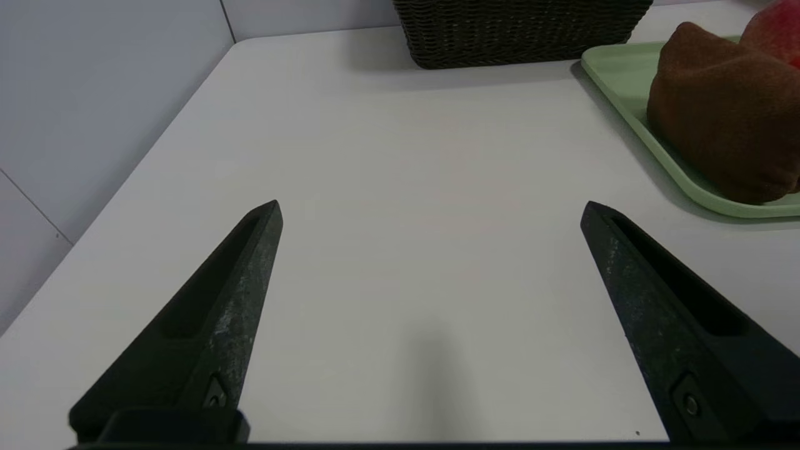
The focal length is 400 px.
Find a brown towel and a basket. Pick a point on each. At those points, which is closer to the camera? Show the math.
Brown towel: at (723, 105), depth ≈ 25.8 cm
Basket: at (465, 33), depth ≈ 41.7 cm
Comparison: 25.8 < 41.7
Closer: brown towel
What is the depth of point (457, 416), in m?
0.184
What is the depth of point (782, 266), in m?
0.224
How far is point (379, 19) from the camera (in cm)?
56.9
